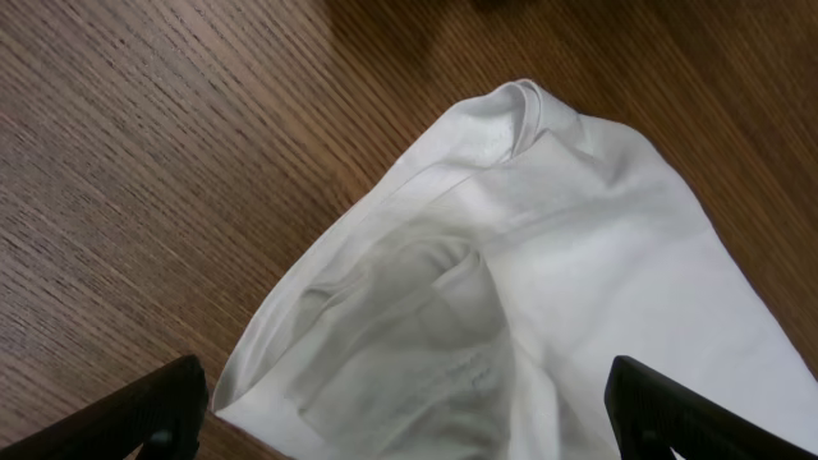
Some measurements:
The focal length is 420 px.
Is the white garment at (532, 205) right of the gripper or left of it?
I'm going with right.
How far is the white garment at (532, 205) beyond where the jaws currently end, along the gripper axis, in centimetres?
That'd be 6.2 cm.
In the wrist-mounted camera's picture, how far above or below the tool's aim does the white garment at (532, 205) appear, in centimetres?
Move 1.7 cm up.
